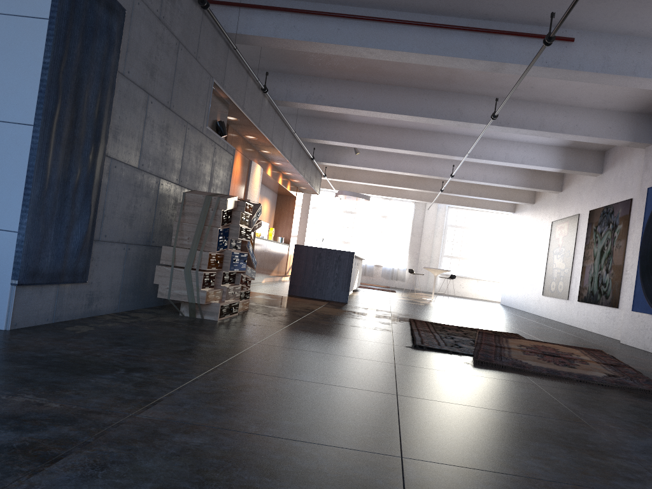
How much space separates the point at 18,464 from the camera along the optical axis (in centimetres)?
168

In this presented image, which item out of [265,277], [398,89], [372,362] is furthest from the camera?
[265,277]

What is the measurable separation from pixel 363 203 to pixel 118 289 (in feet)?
64.2

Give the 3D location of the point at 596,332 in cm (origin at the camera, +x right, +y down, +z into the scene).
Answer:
(509, 155, 1164)

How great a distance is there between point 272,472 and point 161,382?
3.91ft

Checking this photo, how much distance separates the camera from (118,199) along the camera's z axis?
4881mm

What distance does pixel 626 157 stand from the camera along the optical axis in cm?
1132

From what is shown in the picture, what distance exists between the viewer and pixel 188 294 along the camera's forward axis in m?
5.31

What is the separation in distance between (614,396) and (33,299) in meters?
4.29

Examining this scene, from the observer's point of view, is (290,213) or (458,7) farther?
(290,213)

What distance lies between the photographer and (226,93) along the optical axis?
7343 millimetres

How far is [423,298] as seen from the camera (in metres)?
17.0

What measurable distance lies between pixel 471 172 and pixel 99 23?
1261 cm

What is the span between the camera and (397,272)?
24061 millimetres

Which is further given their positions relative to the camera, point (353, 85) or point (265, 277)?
point (265, 277)

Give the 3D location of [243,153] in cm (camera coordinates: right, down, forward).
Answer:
(-194, -188, 1026)

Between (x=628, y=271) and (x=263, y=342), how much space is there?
8.34m

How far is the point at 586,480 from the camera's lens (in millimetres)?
2243

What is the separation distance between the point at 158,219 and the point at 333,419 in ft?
12.7

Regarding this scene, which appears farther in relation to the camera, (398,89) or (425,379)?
(398,89)

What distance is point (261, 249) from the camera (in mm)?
12733

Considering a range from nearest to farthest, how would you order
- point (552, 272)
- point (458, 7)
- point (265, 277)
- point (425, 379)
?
point (425, 379), point (458, 7), point (265, 277), point (552, 272)

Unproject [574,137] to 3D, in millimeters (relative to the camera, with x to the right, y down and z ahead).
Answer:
(3941, -2100, 9898)
